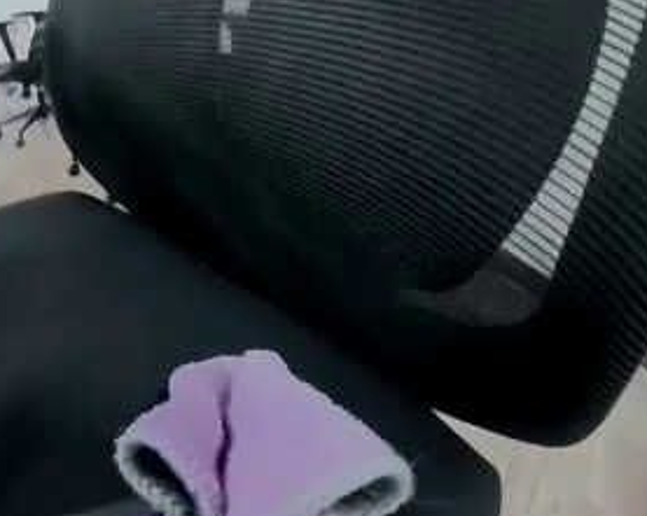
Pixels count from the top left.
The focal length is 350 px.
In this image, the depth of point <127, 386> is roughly 17.3 centimetres.
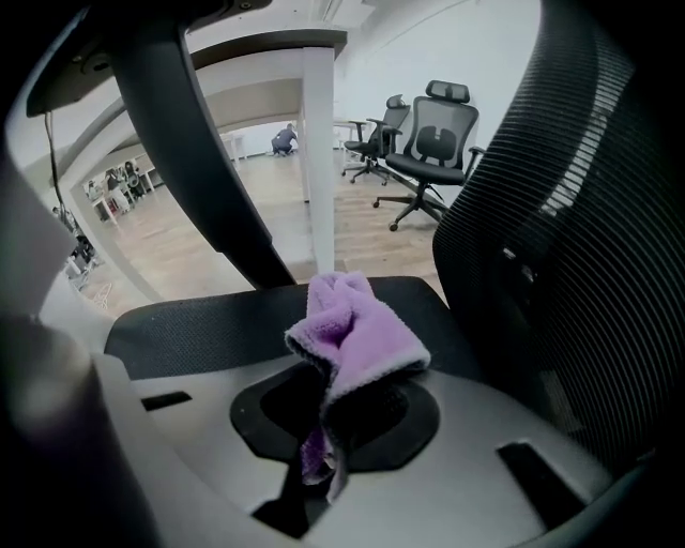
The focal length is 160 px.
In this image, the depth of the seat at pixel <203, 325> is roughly 11.0 centimetres.
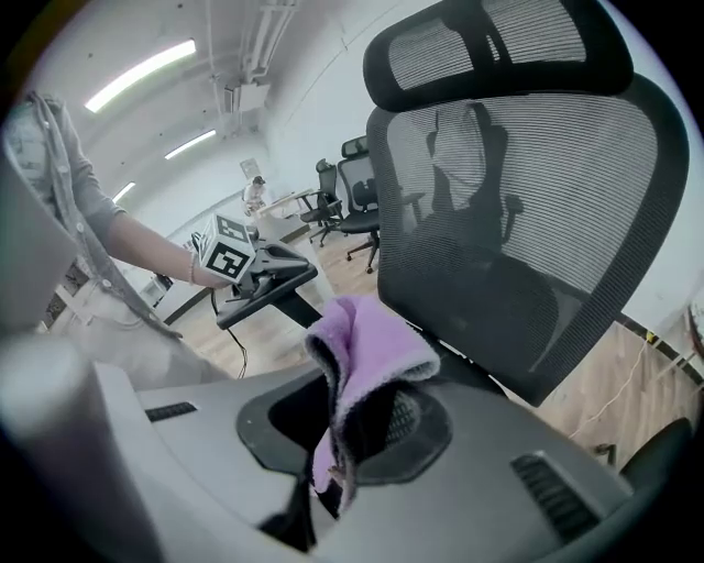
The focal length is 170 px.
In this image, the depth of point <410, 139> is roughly 25.0 centimetres.
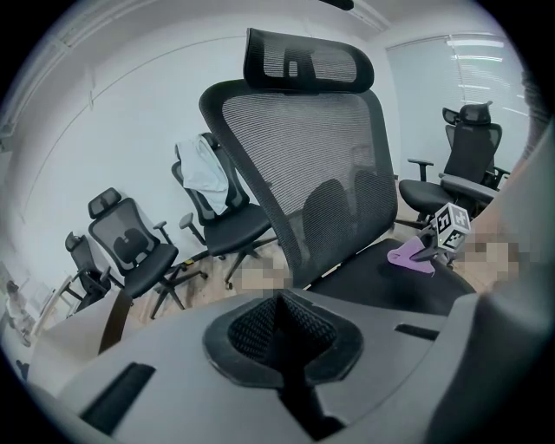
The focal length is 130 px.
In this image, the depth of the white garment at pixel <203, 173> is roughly 89.9 centimetres.
